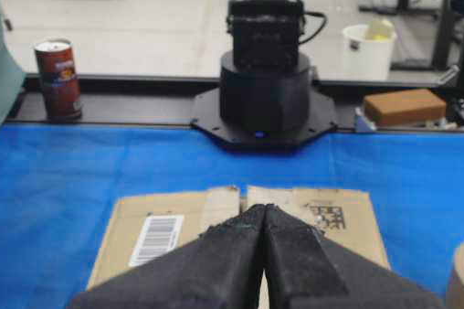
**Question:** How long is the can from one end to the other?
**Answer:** 4.8 in

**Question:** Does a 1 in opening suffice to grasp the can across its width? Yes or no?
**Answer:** no

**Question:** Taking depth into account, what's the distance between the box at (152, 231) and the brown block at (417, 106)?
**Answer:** 21.2 in

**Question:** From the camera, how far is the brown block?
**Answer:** 33.5 in

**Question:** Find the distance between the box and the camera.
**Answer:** 17.5 in

